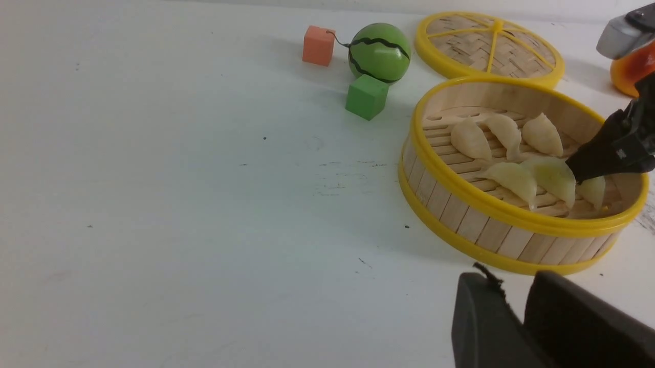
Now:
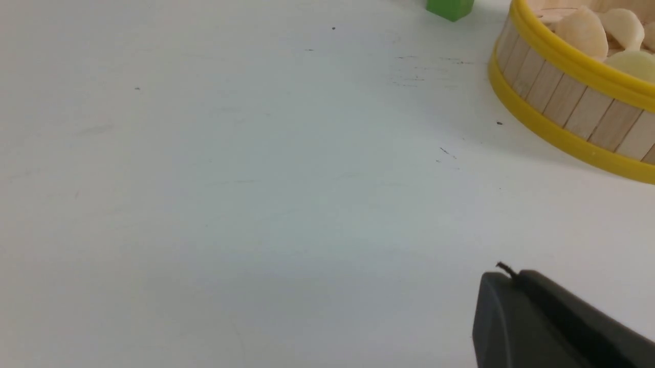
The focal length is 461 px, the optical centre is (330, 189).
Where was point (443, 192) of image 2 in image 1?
[361, 305]
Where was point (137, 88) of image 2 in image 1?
[89, 225]
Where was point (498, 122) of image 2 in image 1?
[406, 226]
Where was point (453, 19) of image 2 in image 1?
[369, 118]
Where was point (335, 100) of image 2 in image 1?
[268, 218]
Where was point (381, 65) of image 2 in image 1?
[308, 174]
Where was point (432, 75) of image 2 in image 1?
[351, 181]
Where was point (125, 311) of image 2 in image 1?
out of view
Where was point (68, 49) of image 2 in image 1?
[21, 186]
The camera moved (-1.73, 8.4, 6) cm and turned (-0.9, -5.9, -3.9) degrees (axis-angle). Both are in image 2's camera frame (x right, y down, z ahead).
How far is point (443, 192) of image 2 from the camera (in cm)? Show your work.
In image 1: (361, 305)
Lens distortion: small
Without the rotation = (361, 305) rotated by (0.9, 5.9, 3.9) degrees = (401, 302)
Shift in y = 302 - 192 = 110 px
Pixels from centre = 302 - 189 = 113 px
Depth = (focal length * move down - pixels from centre * move ahead) / shift = (461 * 8.4 - 113 * 6) / 110 = (3872.4 - 678) / 110 = 3194.4 / 110 = 29.0 cm
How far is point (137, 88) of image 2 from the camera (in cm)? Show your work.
In image 1: (89, 225)
Lens distortion: small
Without the rotation = (89, 225) rotated by (0.9, 5.9, 3.9) degrees = (145, 202)
Shift in y = 202 - 88 = 114 px
Pixels from centre = 202 - 189 = 13 px
Depth = (focal length * move down - pixels from centre * move ahead) / shift = (461 * 8.4 - 13 * 6) / 114 = (3872.4 - 78) / 114 = 3794.4 / 114 = 33.3 cm
